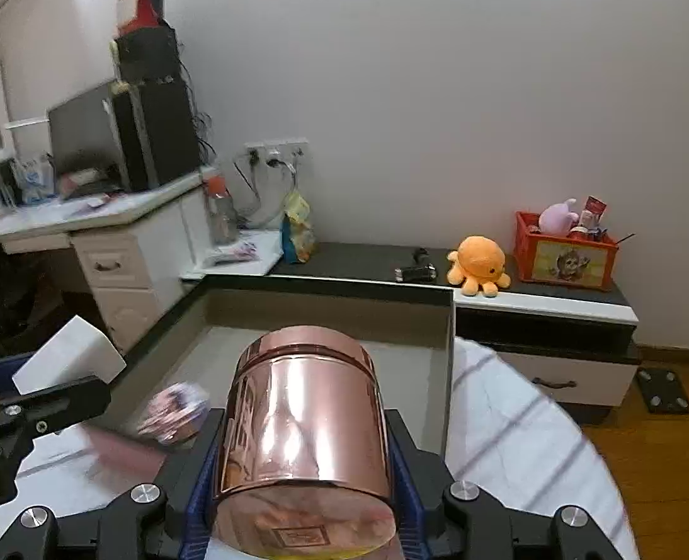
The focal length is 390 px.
(1) How far is the spot at pixel [142, 506] away from the spot at pixel [237, 237]? Give it in m.
Solution: Close to 1.4m.
(2) How far is the spot at pixel [325, 104] away from the spot at pixel [301, 191]? Give it in m.
Solution: Close to 0.3m.
(3) How far is the spot at pixel [232, 223] away from the spot at pixel [530, 398]? Give it in m.
Solution: Close to 1.3m.
(4) From where this photo was taken, how far away is the spot at pixel [237, 237]? Give it in m.
Solution: Close to 1.4m.
